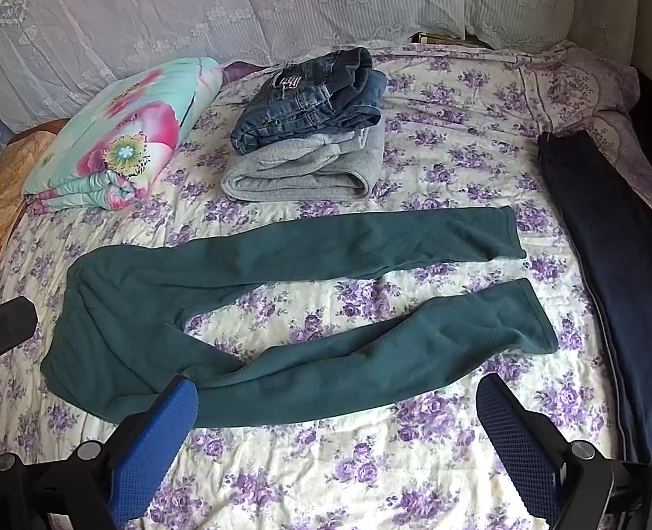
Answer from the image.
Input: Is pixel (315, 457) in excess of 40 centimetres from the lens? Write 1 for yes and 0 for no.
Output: 0
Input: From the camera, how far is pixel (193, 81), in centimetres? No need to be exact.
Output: Around 67 centimetres
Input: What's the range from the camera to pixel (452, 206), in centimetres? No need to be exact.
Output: Around 48 centimetres
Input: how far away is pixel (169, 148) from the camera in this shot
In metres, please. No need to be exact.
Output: Around 0.61 metres
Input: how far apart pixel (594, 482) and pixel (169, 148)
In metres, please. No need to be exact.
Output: Around 0.73 metres
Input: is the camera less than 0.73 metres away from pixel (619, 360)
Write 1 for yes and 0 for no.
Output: 1
